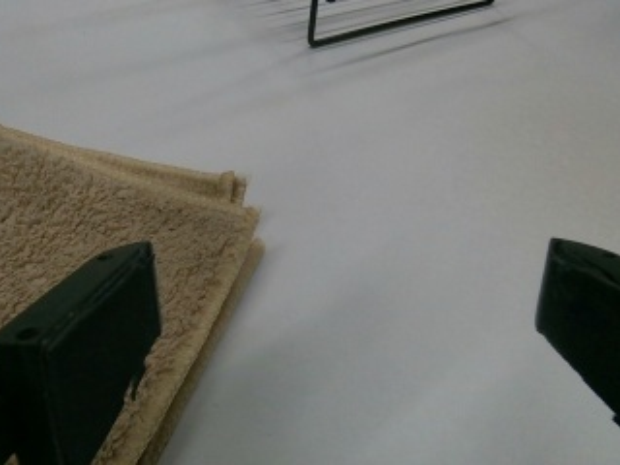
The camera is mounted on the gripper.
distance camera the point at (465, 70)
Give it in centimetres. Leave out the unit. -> 28.8
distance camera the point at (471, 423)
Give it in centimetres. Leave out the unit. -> 14.0
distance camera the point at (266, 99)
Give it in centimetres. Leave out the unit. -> 23.8
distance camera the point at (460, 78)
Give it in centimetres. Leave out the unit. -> 28.0
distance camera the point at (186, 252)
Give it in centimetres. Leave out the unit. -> 14.9
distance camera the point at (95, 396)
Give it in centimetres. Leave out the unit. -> 6.7
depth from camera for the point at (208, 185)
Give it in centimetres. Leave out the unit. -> 16.9
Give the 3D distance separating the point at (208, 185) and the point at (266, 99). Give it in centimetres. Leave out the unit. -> 9.0
